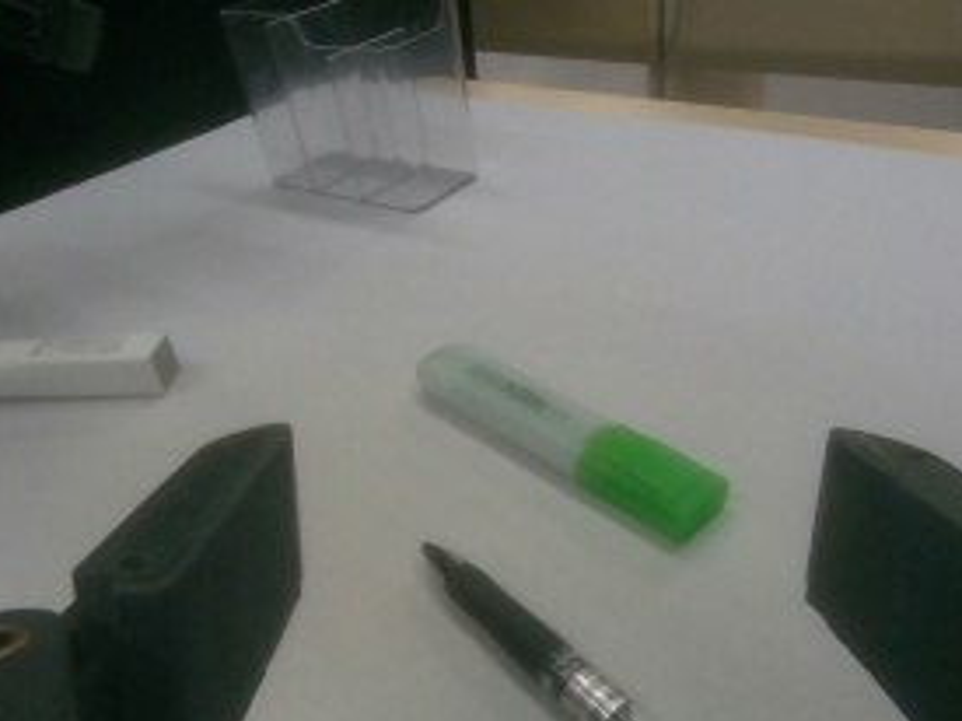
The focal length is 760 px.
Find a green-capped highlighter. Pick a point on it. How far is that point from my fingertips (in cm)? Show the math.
Where the fingertips would meet: at (545, 464), depth ≈ 11.2 cm
Green-capped highlighter: at (624, 463), depth ≈ 22.5 cm
Ahead = object depth - fingertip depth = 22.5 - 11.2 = 11.3 cm
Right of the fingertips ≈ 3.2 cm
Down from the fingertips ≈ 0.6 cm
Straight-line distance = √(ahead² + right² + down²) = √(11.3² + 3.2² + 0.6²) = 11.8 cm
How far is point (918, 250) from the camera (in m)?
0.33
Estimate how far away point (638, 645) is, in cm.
19.3
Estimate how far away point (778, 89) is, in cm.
167.5
